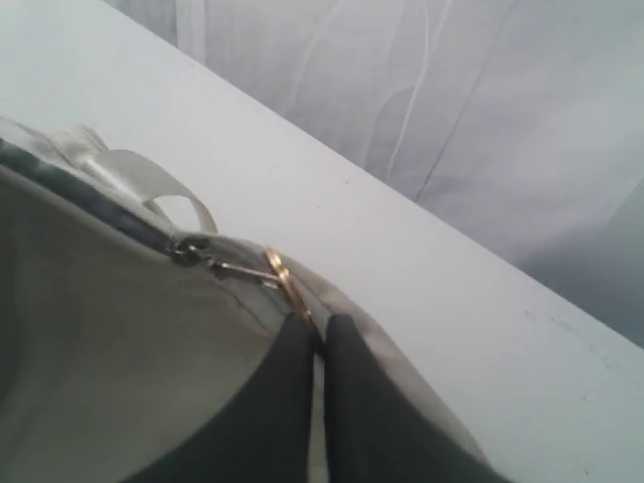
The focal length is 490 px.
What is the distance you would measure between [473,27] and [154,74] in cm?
35.4

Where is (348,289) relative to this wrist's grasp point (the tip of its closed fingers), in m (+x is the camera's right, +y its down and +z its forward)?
(0.023, 0.025, 0.285)

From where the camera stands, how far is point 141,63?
22.81 inches

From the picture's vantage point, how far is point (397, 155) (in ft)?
1.737

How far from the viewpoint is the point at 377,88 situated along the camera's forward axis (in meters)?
0.496

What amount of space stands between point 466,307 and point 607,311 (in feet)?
0.558

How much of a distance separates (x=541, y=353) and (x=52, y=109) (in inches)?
19.89

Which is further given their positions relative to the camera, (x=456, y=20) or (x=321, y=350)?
(x=456, y=20)

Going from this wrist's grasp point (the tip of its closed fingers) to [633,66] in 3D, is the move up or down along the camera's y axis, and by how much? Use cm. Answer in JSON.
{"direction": "up", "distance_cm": 13.9}

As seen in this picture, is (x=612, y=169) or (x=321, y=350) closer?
(x=321, y=350)

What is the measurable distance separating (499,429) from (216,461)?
0.336m

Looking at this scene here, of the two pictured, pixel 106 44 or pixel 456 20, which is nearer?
pixel 456 20

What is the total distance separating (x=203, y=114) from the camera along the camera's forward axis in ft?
1.752

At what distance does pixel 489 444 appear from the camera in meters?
0.336

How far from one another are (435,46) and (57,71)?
0.402 metres

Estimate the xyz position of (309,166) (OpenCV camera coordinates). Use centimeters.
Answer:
(-1.2, -5.4, 50.3)

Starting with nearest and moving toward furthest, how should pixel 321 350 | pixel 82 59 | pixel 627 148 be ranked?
pixel 321 350 < pixel 627 148 < pixel 82 59

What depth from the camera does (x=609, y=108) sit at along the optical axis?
0.376 meters

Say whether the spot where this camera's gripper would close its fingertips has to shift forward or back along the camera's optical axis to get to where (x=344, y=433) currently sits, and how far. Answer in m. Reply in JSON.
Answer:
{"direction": "back", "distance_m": 0.048}

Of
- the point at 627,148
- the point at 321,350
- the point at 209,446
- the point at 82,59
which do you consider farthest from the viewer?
the point at 82,59

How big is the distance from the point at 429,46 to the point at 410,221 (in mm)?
157

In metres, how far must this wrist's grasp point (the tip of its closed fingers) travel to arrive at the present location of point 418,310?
0.294

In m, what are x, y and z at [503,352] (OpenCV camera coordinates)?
(0.142, 0.104, 0.389)

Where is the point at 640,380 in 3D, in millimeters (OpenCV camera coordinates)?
(251, 127, 392)

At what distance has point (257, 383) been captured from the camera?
8.4 centimetres

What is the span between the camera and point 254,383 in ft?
0.277

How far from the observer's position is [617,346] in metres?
0.410
